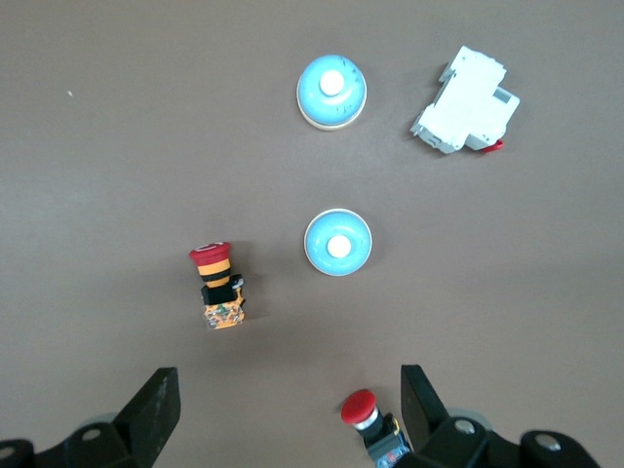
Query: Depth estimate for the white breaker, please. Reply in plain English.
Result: Along the camera's viewing axis, the white breaker is 318 millimetres out.
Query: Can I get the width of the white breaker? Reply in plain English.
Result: The white breaker has a width of 64 millimetres.
